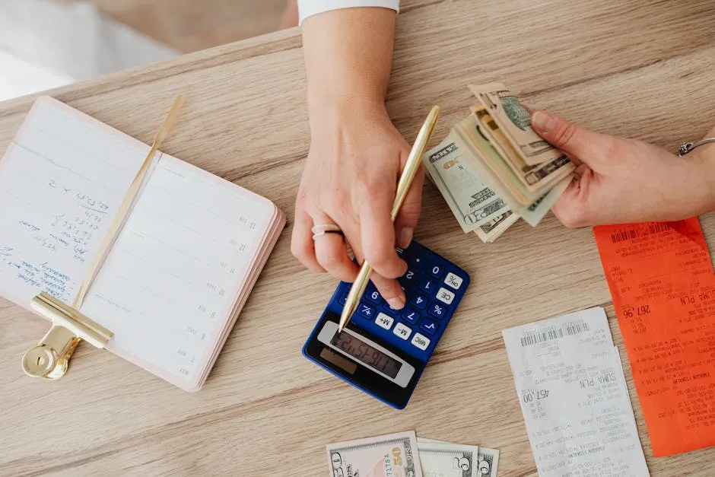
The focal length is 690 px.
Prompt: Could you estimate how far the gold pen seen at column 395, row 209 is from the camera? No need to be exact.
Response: About 0.45 meters from the camera.

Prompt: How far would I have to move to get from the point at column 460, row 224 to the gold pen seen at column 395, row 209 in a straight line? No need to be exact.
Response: Around 0.06 meters, point to point.

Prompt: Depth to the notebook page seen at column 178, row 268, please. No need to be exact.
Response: I'd estimate 0.48 meters.

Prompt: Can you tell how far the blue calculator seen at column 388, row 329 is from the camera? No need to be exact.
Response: The camera is 0.48 meters from the blue calculator seen at column 388, row 329.

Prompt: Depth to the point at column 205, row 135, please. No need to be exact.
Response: The camera is 0.50 meters from the point at column 205, row 135.

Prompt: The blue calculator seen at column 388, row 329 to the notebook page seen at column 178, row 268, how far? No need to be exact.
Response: Estimated: 0.15 meters.

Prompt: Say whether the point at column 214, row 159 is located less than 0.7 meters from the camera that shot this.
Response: Yes

